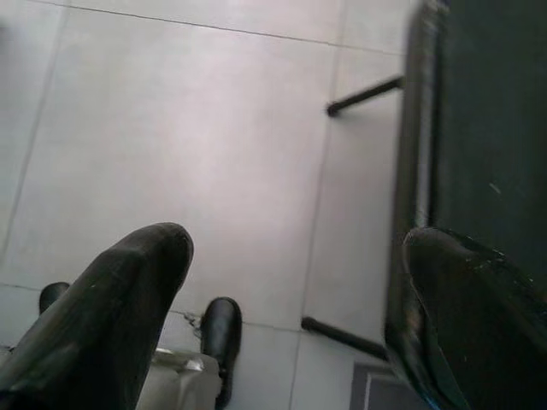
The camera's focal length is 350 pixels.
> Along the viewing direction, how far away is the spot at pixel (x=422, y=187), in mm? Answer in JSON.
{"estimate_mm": 265}
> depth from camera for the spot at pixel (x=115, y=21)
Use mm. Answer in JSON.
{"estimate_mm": 695}
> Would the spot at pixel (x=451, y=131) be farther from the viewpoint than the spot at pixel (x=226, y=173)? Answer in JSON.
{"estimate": false}
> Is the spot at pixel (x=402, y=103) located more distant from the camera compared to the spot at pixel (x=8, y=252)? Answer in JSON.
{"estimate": false}
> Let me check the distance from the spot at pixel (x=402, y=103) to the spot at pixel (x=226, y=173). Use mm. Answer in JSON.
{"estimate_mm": 413}
